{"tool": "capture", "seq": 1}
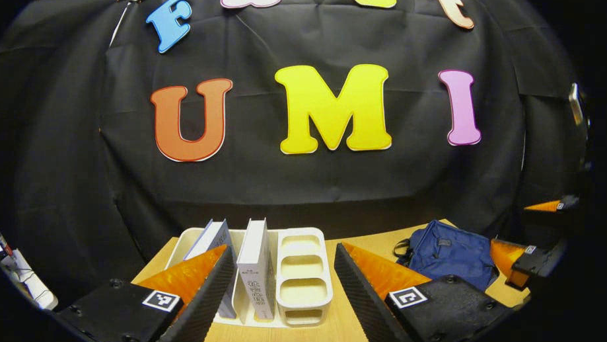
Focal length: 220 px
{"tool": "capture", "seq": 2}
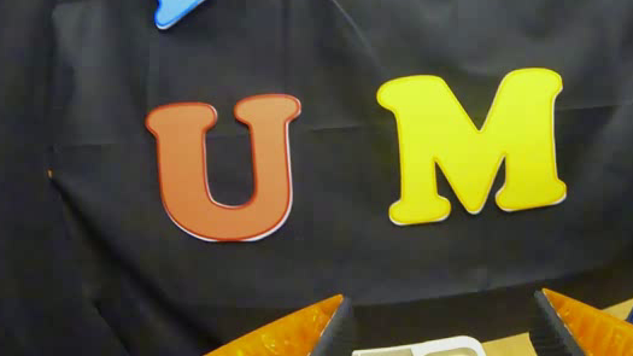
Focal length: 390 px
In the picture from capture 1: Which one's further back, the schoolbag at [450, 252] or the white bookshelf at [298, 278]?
the schoolbag
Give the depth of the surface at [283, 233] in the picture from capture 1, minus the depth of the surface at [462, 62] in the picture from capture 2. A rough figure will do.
-5 in
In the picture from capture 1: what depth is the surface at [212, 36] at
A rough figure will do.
19 in
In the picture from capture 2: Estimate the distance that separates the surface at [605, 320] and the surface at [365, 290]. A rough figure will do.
22 in
